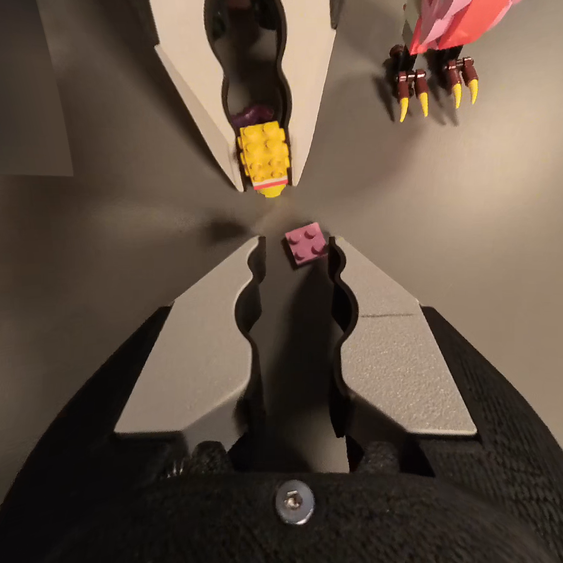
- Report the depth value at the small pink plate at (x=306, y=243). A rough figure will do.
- 15 centimeters
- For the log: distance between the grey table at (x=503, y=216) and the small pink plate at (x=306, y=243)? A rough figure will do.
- 9 centimeters
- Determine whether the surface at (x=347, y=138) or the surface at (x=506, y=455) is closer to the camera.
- the surface at (x=506, y=455)
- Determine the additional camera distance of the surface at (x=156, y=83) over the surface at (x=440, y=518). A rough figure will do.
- 14 centimeters
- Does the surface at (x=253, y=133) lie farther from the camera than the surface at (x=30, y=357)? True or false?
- false
